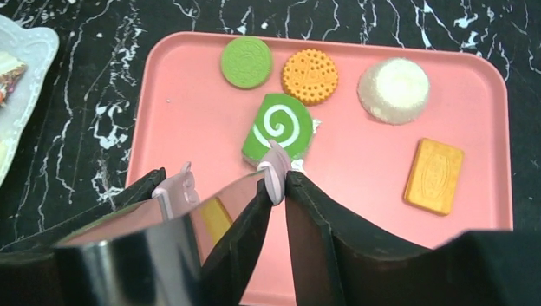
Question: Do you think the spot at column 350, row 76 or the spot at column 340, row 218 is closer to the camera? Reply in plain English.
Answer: The spot at column 340, row 218, by the look of it.

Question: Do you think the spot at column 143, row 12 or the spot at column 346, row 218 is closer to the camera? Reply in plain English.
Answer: The spot at column 346, row 218, by the look of it.

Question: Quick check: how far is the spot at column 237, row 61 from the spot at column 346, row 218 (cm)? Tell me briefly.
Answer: Estimated: 24.8 cm.

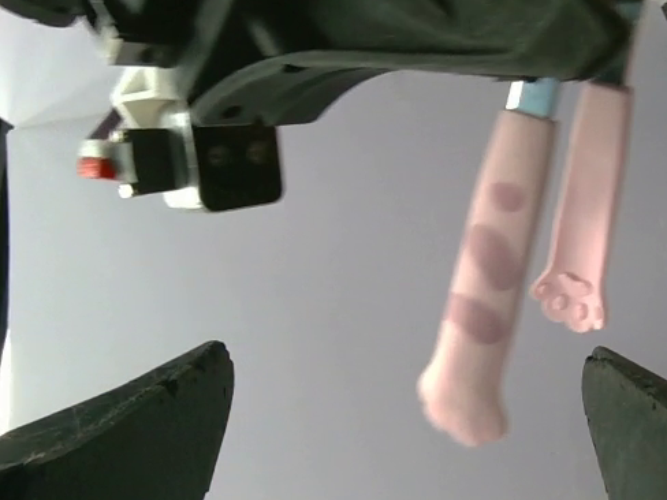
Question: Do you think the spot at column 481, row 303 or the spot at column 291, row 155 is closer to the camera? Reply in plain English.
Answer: The spot at column 481, row 303, by the look of it.

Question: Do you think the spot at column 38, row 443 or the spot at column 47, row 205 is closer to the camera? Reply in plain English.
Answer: The spot at column 38, row 443, by the look of it.

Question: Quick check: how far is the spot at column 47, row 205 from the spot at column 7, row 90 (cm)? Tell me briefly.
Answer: Estimated: 16.3 cm.

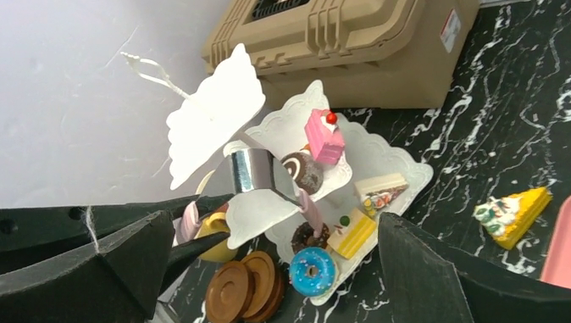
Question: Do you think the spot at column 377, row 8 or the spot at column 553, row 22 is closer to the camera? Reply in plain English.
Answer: The spot at column 377, row 8, by the look of it.

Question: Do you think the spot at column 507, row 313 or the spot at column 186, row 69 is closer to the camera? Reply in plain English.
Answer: The spot at column 507, row 313, by the look of it.

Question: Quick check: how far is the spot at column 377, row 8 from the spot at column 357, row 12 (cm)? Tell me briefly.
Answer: Estimated: 2.7 cm.

